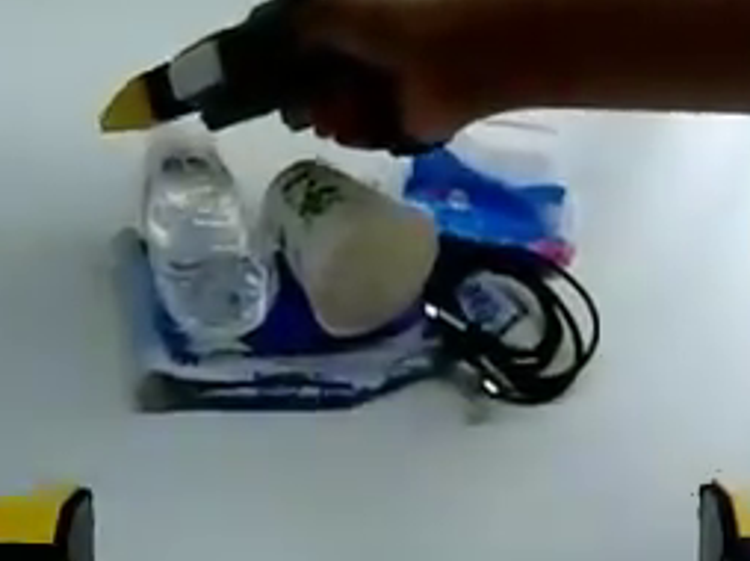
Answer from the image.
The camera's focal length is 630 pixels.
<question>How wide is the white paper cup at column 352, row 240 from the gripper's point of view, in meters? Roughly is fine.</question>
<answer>0.07 meters</answer>
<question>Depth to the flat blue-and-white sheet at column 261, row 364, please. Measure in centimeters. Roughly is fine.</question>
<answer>29 centimeters</answer>
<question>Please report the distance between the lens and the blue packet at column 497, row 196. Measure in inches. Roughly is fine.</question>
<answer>18 inches</answer>
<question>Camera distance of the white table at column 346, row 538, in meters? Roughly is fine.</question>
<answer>0.23 meters</answer>
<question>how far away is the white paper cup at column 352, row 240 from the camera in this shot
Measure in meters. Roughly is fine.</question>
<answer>0.28 meters</answer>
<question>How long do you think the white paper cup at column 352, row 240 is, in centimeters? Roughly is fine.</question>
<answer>9 centimeters</answer>
